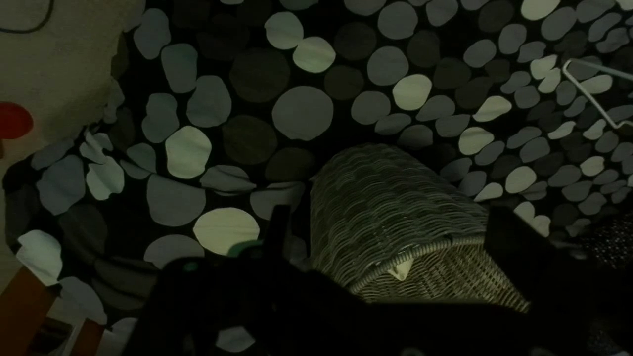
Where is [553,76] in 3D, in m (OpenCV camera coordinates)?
(0.349, -0.154, 0.540)

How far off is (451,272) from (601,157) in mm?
371

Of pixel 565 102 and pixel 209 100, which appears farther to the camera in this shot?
pixel 565 102

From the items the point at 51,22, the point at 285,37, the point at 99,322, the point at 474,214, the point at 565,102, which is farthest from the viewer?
the point at 51,22

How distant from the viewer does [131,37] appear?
538 mm

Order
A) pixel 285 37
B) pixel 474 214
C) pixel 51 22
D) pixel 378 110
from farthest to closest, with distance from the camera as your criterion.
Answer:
pixel 51 22 → pixel 378 110 → pixel 285 37 → pixel 474 214

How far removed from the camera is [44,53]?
3.380 feet

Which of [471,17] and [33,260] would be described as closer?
[471,17]

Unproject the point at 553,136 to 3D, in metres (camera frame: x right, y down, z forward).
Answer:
(0.396, -0.072, 0.613)

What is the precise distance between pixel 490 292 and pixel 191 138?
0.469 metres

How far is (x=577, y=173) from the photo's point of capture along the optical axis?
666 millimetres

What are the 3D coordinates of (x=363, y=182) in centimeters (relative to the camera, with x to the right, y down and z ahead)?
(5.6, 0.3, 45.0)

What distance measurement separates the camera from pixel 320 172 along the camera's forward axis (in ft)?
1.834

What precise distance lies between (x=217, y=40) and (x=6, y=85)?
97.3cm

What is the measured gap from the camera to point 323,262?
38.1 cm

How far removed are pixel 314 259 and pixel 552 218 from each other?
21.93 inches

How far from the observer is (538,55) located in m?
0.514

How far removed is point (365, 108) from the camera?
1.698 feet

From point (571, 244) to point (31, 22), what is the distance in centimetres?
144.0

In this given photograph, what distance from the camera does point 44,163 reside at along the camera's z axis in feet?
1.915

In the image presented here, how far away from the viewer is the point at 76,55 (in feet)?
3.434

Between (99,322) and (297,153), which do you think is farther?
(99,322)

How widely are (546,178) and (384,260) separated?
0.495 m
